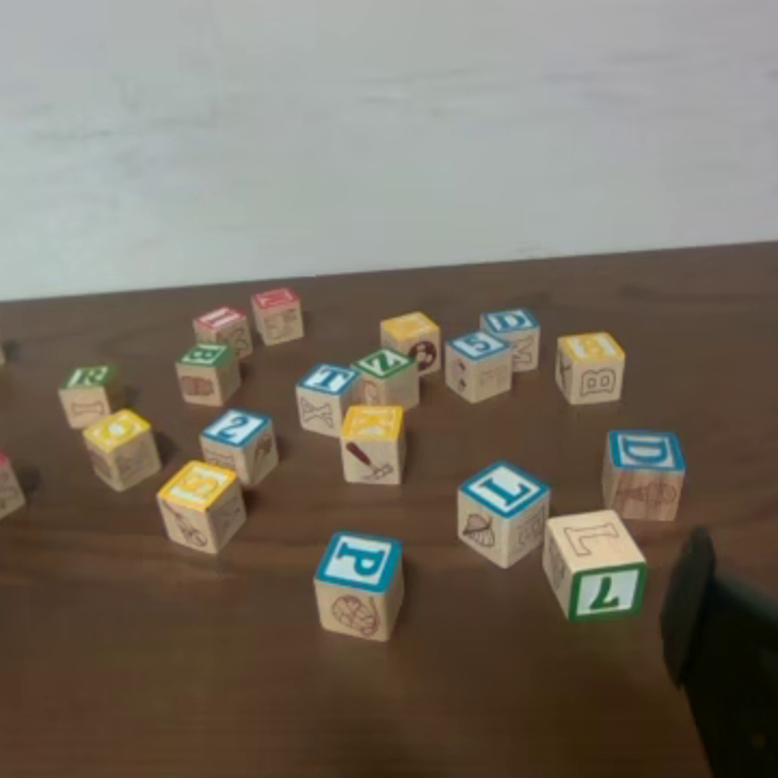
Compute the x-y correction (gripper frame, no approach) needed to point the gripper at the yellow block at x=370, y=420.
Right by 3.1 cm, down by 9.9 cm
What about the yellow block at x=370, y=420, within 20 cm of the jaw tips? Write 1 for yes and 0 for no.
0
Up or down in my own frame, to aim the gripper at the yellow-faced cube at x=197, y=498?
Down
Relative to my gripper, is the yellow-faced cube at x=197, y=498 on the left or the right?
Left
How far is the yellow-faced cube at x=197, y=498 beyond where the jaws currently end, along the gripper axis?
21.1 cm
